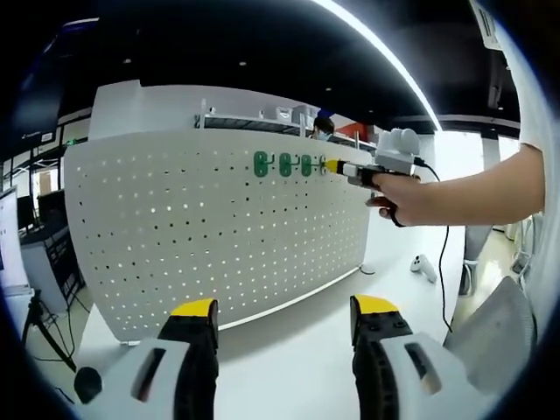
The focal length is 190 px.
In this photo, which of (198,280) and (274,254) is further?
(274,254)

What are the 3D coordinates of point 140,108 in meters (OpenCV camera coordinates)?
(-2.039, -1.518, 1.733)

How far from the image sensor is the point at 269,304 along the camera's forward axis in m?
0.377

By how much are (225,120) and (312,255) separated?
2.323 m

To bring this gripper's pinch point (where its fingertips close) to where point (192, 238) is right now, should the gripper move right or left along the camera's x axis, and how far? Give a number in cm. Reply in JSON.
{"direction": "left", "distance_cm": 13.9}

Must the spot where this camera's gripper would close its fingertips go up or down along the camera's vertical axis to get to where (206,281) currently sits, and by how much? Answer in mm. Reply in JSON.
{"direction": "down", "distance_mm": 66}

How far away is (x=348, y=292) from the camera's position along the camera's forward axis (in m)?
0.440

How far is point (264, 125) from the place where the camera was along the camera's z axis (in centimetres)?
260.2

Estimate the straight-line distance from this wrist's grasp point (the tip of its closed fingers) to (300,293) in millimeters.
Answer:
337

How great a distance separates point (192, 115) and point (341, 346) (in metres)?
2.993

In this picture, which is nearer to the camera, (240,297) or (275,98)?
(240,297)

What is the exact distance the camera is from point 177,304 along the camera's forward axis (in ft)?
0.852

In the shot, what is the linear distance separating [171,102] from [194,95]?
37.3 cm

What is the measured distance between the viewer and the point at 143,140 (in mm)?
194

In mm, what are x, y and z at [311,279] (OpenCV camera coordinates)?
(71, 163, 436)

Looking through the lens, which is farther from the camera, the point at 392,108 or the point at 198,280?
the point at 392,108

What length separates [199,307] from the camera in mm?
91

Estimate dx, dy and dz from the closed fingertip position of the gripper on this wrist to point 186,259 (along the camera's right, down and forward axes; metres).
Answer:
(-0.151, 0.023, 0.138)

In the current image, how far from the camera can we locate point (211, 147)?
0.839 ft

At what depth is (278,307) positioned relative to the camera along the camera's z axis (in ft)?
1.283

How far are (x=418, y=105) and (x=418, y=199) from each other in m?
4.713

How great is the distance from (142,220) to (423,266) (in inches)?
28.47

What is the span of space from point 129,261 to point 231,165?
0.228 metres

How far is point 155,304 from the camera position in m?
0.236

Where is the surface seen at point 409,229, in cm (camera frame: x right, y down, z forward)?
(77.6, 9.7, 93.3)

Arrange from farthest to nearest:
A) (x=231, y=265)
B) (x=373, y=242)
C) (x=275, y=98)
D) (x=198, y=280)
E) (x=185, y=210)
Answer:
(x=275, y=98), (x=373, y=242), (x=231, y=265), (x=198, y=280), (x=185, y=210)

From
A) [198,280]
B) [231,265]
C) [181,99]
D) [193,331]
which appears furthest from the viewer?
[181,99]
